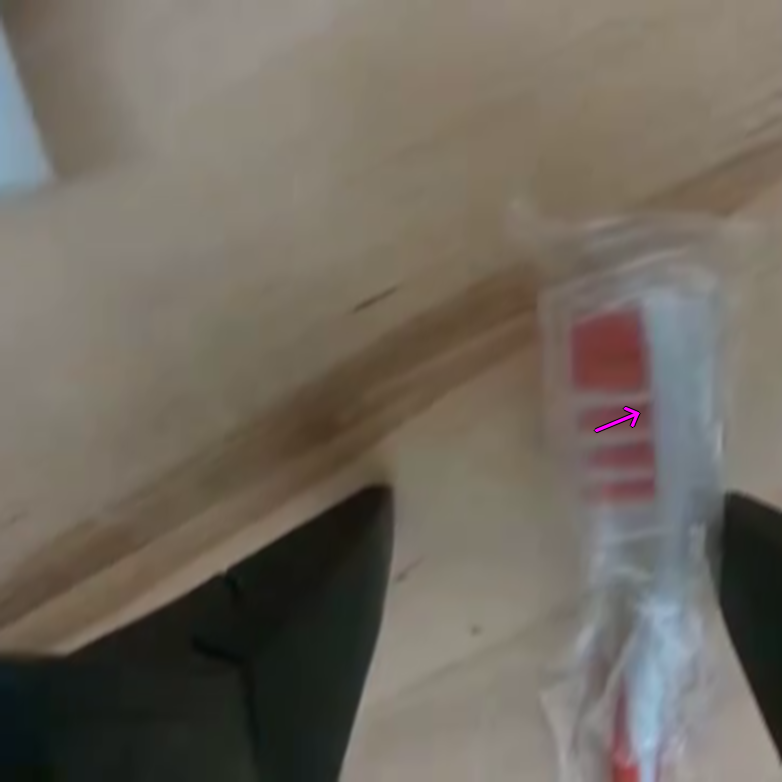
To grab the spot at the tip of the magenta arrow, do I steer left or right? right
